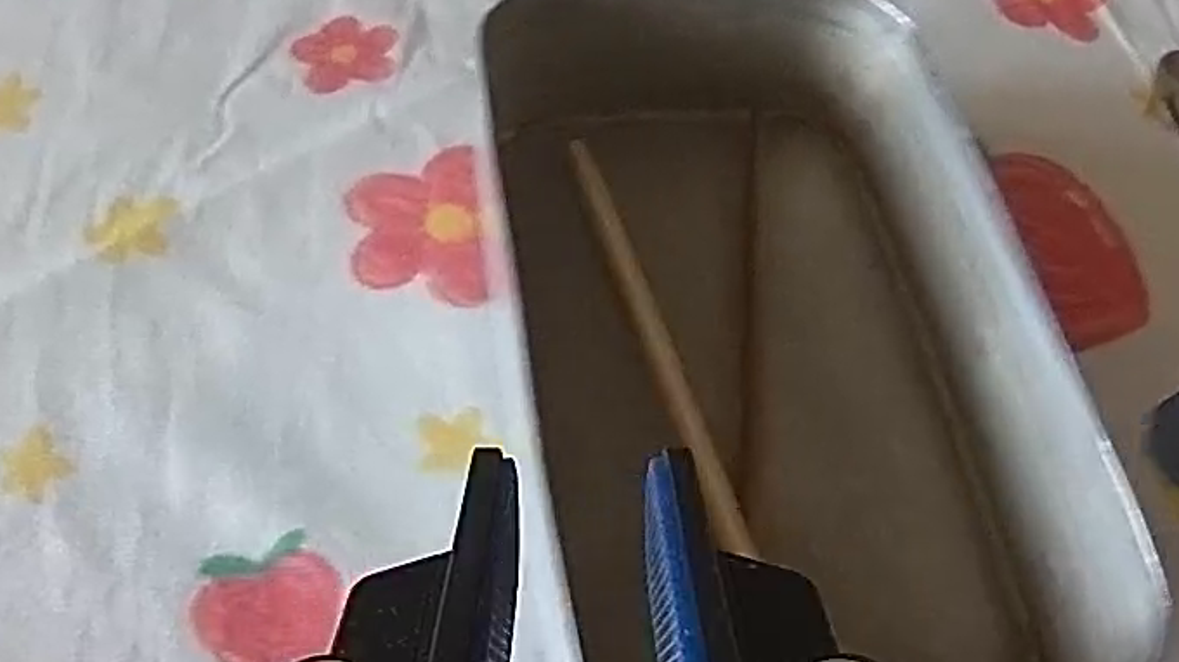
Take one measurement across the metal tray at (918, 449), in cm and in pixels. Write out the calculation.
Physical span: about 12.6 cm
Edges: (536, 400), (1054, 320)
Span in pixels = sqrt((1054 - 536)^2 + (400 - 320)^2) = 524 px
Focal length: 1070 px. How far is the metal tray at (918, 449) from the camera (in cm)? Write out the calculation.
Distance = focal length * physical span / span in pixels = 1070 * 12.6 / 524 = 25.7 cm
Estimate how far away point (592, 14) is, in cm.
28.8
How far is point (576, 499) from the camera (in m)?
0.24
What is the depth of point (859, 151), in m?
0.32
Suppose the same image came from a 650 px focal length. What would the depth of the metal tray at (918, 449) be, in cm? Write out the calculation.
Distance = focal length * physical span / span in pixels = 650 * 12.6 / 524 = 15.6 cm
